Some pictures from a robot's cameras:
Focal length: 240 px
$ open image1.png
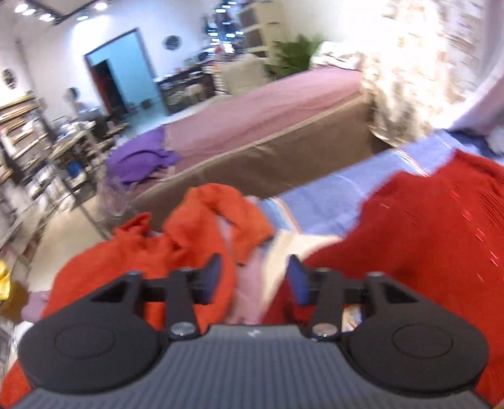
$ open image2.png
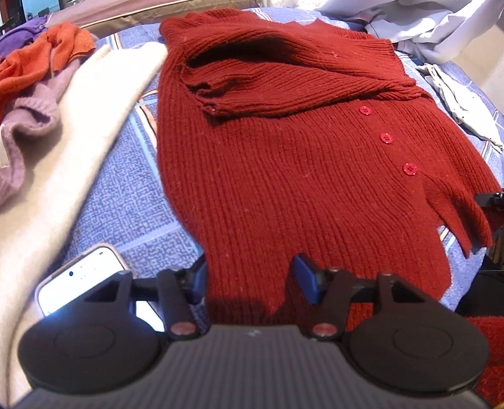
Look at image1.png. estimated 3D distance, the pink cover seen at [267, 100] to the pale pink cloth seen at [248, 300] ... 99.3 cm
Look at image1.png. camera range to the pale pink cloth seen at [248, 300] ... 32.1 cm
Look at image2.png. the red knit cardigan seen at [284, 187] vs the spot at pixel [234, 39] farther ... The spot at pixel [234, 39]
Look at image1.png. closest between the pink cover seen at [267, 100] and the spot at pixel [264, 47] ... The pink cover seen at [267, 100]
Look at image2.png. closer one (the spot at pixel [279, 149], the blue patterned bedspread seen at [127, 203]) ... The blue patterned bedspread seen at [127, 203]
